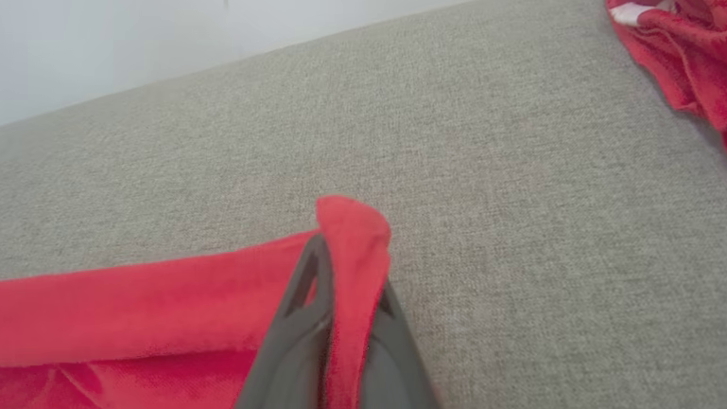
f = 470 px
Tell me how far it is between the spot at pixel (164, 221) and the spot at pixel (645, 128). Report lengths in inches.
7.8 inches
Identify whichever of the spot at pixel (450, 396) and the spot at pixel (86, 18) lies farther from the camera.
the spot at pixel (86, 18)
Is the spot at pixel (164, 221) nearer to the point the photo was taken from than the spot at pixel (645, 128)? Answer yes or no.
no
